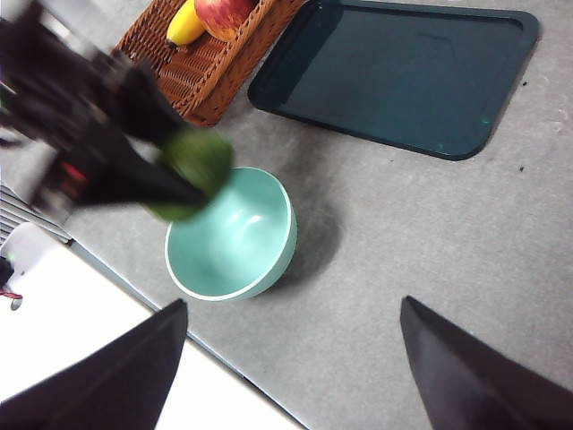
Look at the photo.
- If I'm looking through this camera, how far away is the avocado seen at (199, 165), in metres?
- approximately 0.261 m
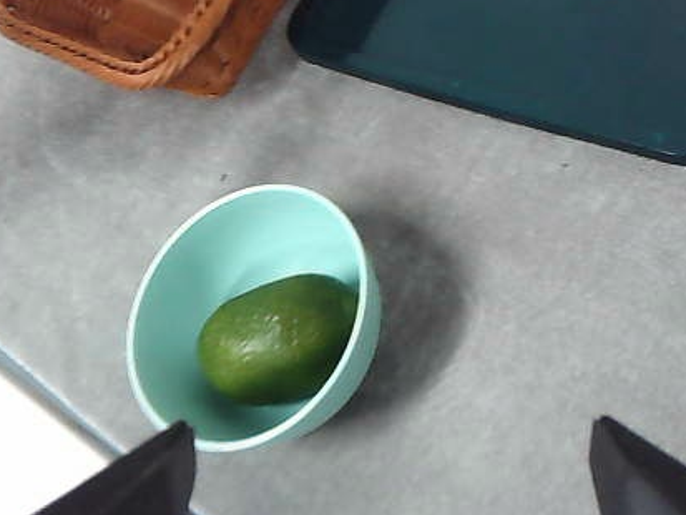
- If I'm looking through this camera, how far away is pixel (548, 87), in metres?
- approximately 0.360 m
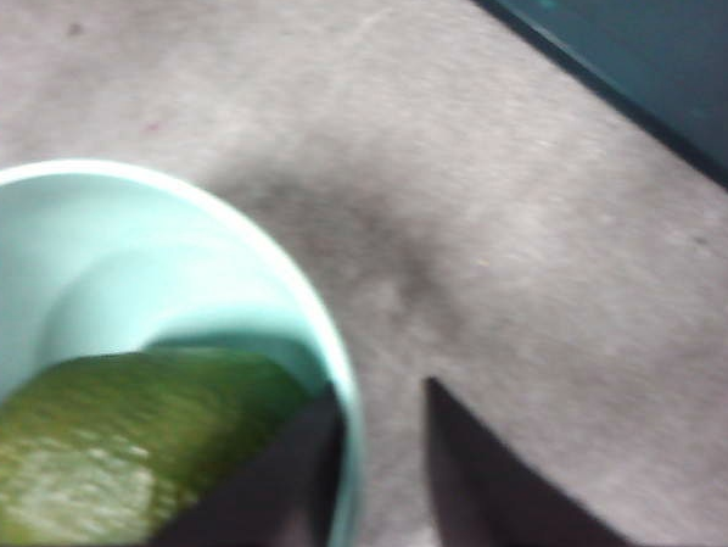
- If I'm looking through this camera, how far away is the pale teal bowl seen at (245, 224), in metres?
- approximately 0.111 m
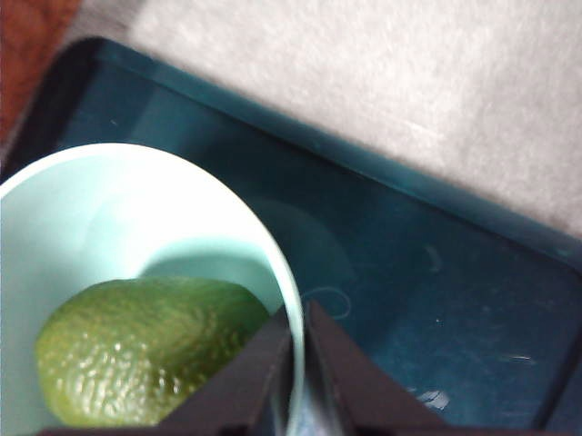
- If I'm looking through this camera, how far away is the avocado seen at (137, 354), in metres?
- approximately 0.122 m
